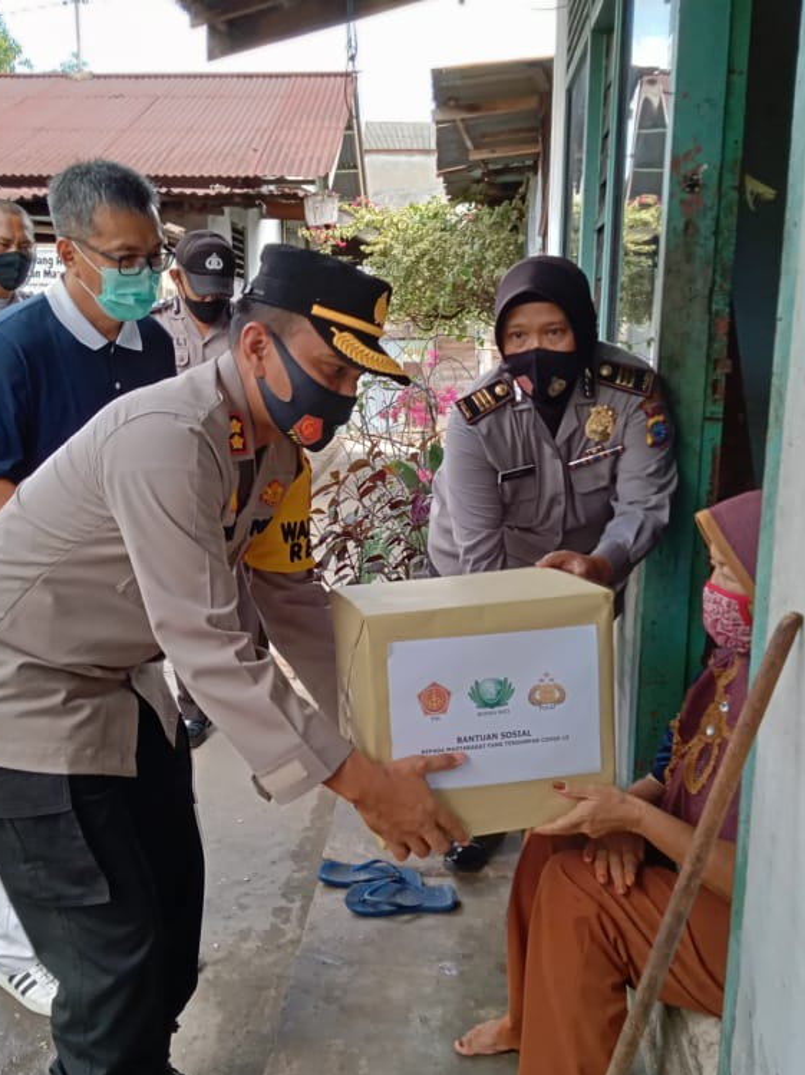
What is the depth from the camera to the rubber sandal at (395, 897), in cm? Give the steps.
Edges: (344, 902), (458, 895)
Physical size across the view ≈ 29.6 cm
Size in pixels = √((458 − 344)² + (902 − 895)²) = 114 px
Focal length ≈ 1130 px
Distance from the camera = focal length × physical size ÷ size in pixels = 1130 × 29.6 ÷ 114 = 293.4 cm
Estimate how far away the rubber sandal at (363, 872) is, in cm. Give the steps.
Edges: (317, 878), (423, 876)
Physical size across the view ≈ 29.0 cm
Size in pixels = √((423 − 317)² + (878 − 876)²) = 106 px
Distance from the camera = focal length × physical size ÷ size in pixels = 1130 × 29.0 ÷ 106 = 309.2 cm
